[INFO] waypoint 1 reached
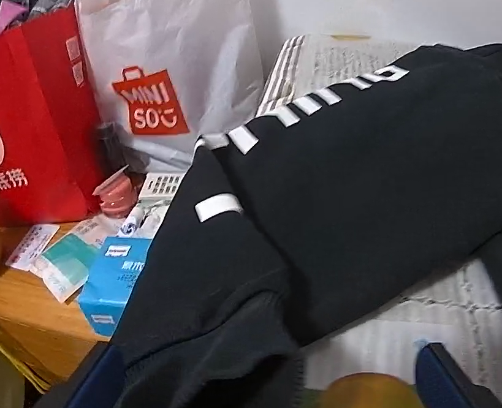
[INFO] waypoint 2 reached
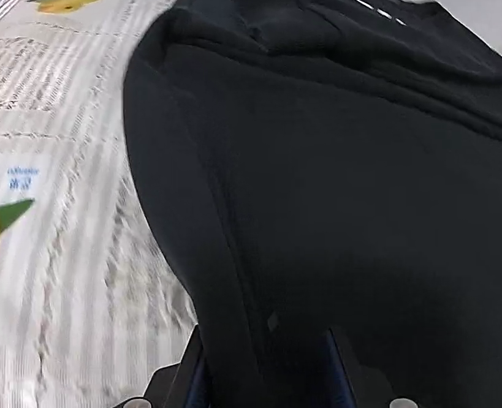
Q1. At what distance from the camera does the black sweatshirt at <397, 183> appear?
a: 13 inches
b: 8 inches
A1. b

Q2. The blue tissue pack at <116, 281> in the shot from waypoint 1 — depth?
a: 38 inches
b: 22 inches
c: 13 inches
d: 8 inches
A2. c

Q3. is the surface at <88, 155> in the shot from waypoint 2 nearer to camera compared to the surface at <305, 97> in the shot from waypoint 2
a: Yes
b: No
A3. a

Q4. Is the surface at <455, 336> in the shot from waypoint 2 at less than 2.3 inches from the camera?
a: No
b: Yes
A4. a

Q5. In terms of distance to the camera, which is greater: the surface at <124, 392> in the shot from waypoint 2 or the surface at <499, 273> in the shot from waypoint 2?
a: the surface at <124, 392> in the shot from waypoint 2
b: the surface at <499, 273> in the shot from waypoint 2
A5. b

